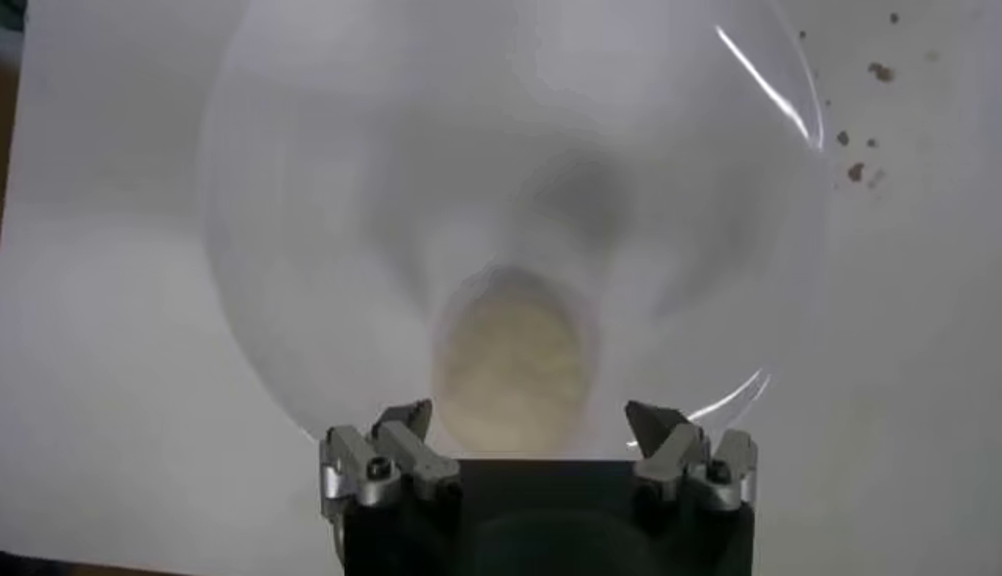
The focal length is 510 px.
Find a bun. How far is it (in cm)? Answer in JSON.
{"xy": [512, 365], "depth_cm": 28.3}
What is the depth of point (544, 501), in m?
0.14
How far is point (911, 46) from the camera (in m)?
0.29
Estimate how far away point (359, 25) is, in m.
0.25
